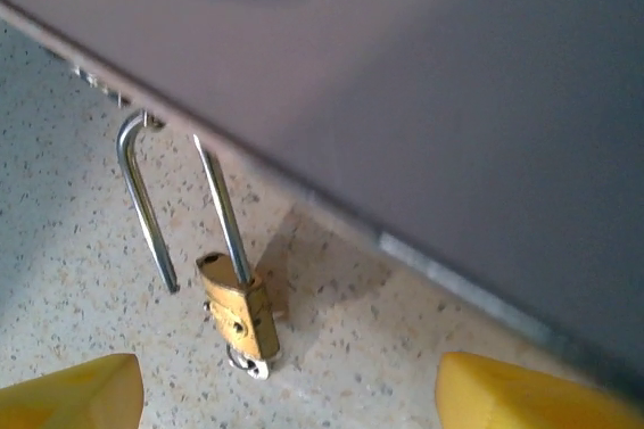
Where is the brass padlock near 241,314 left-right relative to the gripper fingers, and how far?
Roughly 1.3 cm to the left for the brass padlock near 241,314.
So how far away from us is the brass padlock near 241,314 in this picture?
The brass padlock near 241,314 sits about 13.2 cm away.
